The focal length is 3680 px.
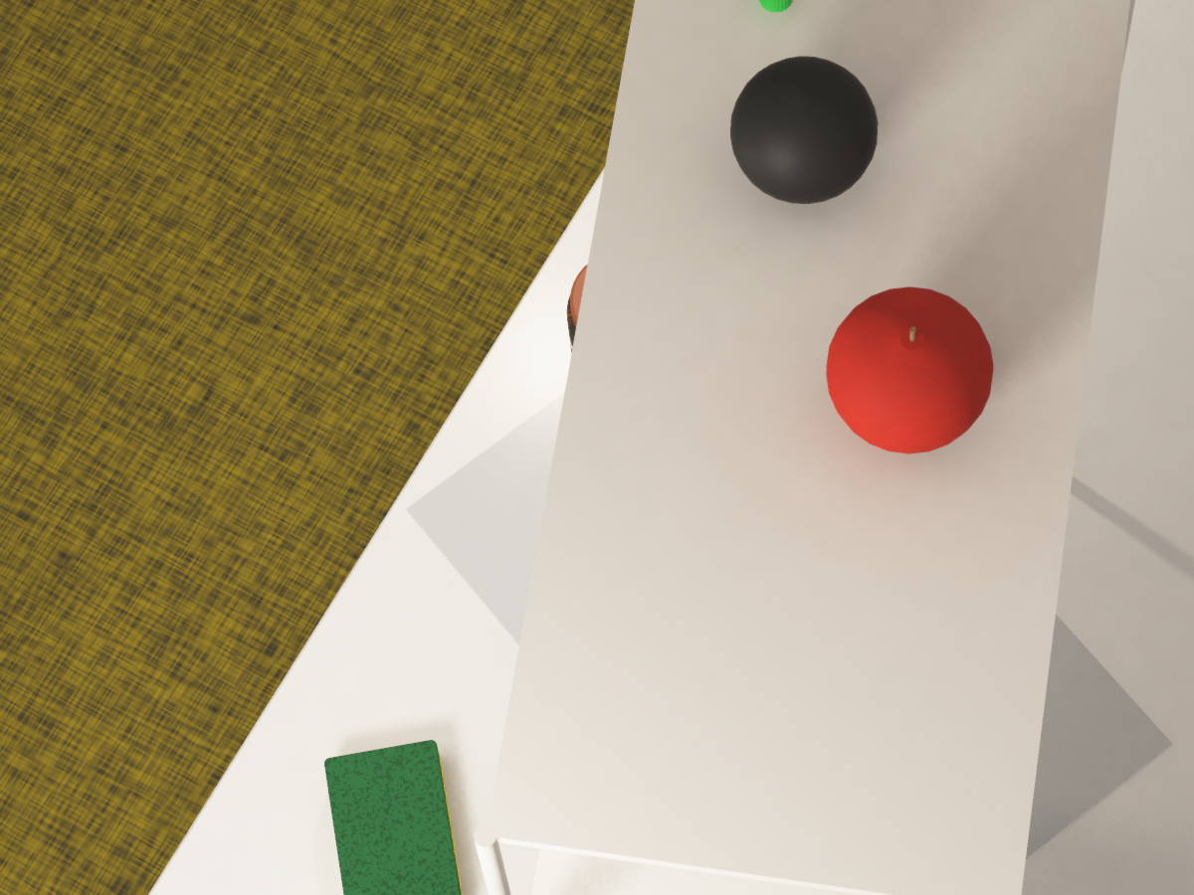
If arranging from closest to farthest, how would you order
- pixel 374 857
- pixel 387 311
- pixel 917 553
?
pixel 917 553 < pixel 374 857 < pixel 387 311

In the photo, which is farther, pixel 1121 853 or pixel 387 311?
pixel 387 311

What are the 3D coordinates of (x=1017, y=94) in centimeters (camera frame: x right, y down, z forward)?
(19.4, -16.3, 169.9)

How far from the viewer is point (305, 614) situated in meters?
3.022

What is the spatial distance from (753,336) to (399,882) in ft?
2.295

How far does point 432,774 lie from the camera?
2.277 meters

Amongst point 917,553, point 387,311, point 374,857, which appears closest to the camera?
point 917,553

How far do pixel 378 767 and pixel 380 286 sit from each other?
917mm

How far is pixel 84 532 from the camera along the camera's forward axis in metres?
3.058

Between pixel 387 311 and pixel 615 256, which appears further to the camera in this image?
pixel 387 311

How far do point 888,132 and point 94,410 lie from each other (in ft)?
4.976

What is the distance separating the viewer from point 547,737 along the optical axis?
159.1 cm

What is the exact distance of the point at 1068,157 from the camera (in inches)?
66.37

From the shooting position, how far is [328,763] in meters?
2.283

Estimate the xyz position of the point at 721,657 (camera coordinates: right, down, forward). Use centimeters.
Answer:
(5.4, 9.2, 160.1)

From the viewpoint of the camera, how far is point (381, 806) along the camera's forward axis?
227.1 centimetres

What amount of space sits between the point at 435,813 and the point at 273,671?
756 mm

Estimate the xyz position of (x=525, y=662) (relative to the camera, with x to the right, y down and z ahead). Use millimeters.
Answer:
(-31, 94, 1604)

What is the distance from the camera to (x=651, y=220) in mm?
1683

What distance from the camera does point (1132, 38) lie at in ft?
8.174

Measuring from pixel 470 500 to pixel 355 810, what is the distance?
0.757 ft

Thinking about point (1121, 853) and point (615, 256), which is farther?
point (1121, 853)

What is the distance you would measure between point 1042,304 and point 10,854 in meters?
1.512
